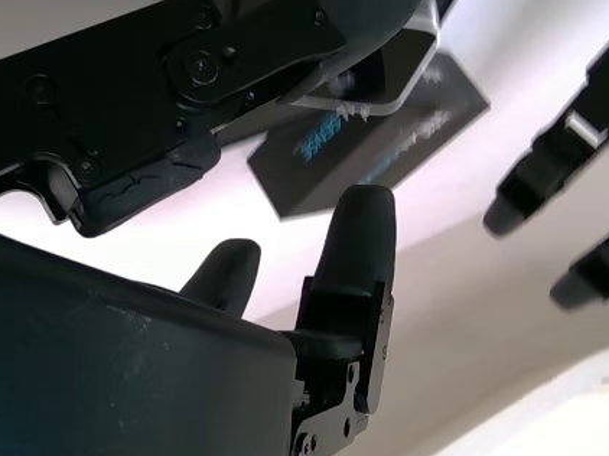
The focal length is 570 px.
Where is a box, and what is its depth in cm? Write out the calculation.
Location: (321, 155)
Opposite edges: (265, 189), (477, 91)
Apparent size = √((477 - 265)² + (189 - 91)²) = 234 px
Real size ≈ 11.7 cm
Depth = focal length · real size / apparent size = 570 · 11.7 / 234 = 28.5 cm
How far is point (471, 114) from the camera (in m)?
0.286
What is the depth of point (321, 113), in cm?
26.1
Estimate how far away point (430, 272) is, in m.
0.985
